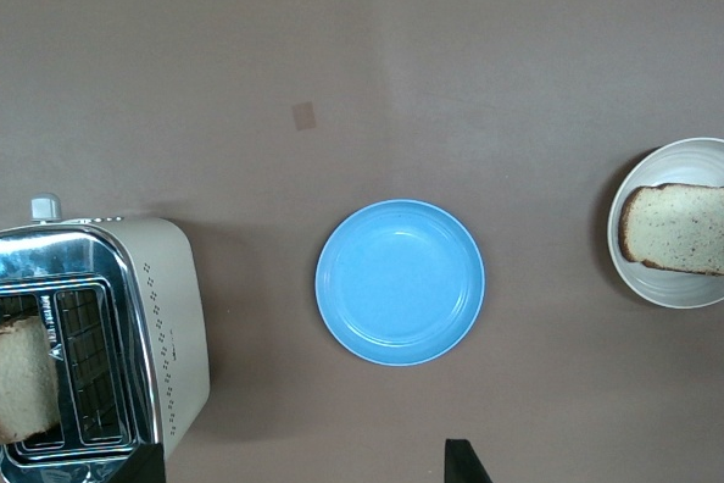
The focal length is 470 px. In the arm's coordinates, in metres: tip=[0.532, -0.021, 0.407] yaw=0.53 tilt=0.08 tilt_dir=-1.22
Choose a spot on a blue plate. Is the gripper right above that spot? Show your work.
Blue plate: pixel (400, 277)
Going straight down, the gripper lands at: (334, 268)
Offset right in the picture: about 0.080 m
Offset up in the picture: about -0.014 m
Picture right, in the arm's axes = (cos(yaw), sin(yaw)) = (cos(0.53), sin(0.53)) = (0.863, 0.506)
Picture up, in the arm's axes = (-sin(yaw), cos(yaw)) = (-0.506, 0.863)
Move = offset right * picture right + offset up * picture up = 0.080 * (0.863, 0.506) + (-0.014) * (-0.506, 0.863) = (0.076, 0.028) m
Goal = tip + move = (0.532, -0.021) + (0.076, 0.028) = (0.608, 0.007) m
Distance to move = sqrt(0.076^2 + 0.028^2) = 0.081 m
Lined up (within 0.02 m)? 0.081 >= 0.02, so no
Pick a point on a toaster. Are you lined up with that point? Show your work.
Toaster: pixel (110, 284)
Going straight down, the gripper lands at: (334, 268)
Offset right in the picture: about -0.184 m
Offset up in the picture: about 0.016 m (measured parallel to the ground, though from here the point appears below the landing spot)
Picture right, in the arm's axes = (cos(yaw), sin(yaw)) = (cos(0.53), sin(0.53)) = (0.863, 0.506)
Picture up, in the arm's axes = (-sin(yaw), cos(yaw)) = (-0.506, 0.863)
Move = offset right * picture right + offset up * picture up = -0.184 * (0.863, 0.506) + 0.016 * (-0.506, 0.863) = (-0.167, -0.079) m
Goal = tip + move = (0.532, -0.021) + (-0.167, -0.079) = (0.365, -0.100) m
Distance to move = sqrt((-0.167)^2 + (-0.079)^2) = 0.185 m
Lined up (within 0.02 m)? 0.185 >= 0.02, so no
